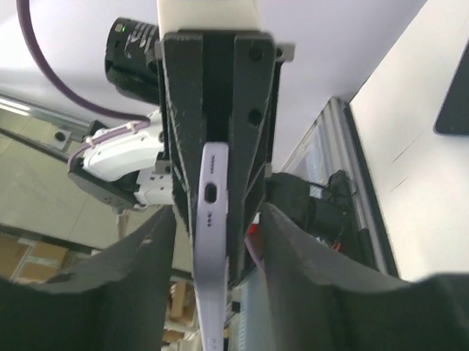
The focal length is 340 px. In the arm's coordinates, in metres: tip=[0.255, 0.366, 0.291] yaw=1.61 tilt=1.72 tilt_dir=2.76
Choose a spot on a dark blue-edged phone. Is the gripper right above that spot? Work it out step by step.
Dark blue-edged phone: pixel (468, 114)
Where the gripper would land: right of the image
Gap right in the image ≈ 0.075 m, ignoring height (the point only appears left of the landing spot because of the viewpoint)
Gap up in the image ≈ 0.225 m
Image right, in the arm's axes = (cos(yaw), sin(yaw)) = (cos(1.61), sin(1.61)) = (-0.039, 0.999)
Image up, in the arm's axes = (-sin(yaw), cos(yaw)) = (-0.999, -0.039)
Move = gap right × image right + gap up × image up = 0.075 × (-0.039, 0.999) + 0.225 × (-0.999, -0.039) = (-0.228, 0.066) m
New position = tip + move = (0.255, 0.366) + (-0.228, 0.066) = (0.027, 0.432) m
Length of the move = √((-0.228)² + 0.066²) = 0.237 m
Lined up (within 0.02 m)? 0.237 ≥ 0.02, so no
